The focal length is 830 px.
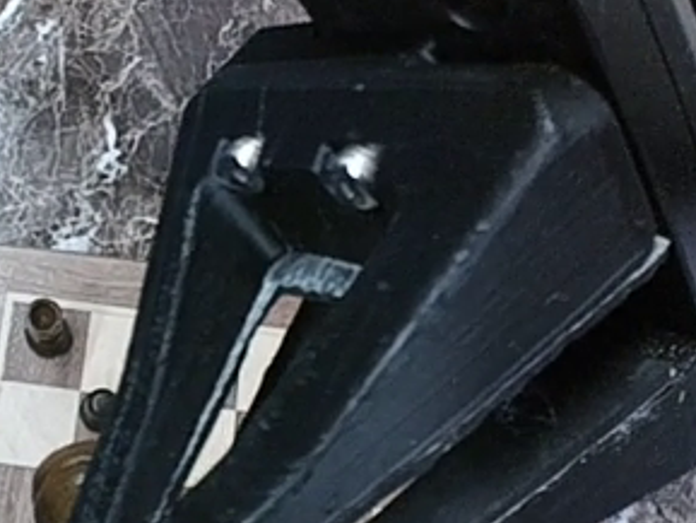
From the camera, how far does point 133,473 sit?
0.089 m

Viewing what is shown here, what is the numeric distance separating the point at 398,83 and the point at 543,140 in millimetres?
20

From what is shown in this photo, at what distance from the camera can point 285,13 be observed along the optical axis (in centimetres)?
39.9

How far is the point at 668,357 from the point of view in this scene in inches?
3.44

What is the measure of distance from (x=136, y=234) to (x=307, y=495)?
0.282 meters

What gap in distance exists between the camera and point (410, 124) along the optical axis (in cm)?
8.0

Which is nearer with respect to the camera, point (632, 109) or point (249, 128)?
point (632, 109)

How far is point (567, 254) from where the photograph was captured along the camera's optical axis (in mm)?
73

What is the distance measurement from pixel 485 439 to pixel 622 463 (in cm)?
1.7

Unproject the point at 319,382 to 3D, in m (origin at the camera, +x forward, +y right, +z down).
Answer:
(0.075, -0.003, 0.011)

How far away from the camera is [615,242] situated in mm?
75

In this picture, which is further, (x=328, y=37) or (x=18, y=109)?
(x=18, y=109)

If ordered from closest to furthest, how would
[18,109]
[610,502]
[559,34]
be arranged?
[559,34]
[610,502]
[18,109]

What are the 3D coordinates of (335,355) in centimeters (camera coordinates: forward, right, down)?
(7.5, -0.1, 0.9)

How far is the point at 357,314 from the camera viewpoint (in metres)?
0.076

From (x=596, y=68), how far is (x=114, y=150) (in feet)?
1.010

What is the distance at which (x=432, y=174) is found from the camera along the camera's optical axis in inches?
3.00

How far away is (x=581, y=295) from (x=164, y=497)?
51 mm

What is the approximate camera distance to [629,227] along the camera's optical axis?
7.5 centimetres

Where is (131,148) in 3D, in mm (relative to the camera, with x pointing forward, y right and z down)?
(352, -94, -51)

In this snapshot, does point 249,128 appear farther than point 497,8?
Yes

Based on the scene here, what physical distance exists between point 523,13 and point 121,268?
0.261m

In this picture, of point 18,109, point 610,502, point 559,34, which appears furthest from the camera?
point 18,109
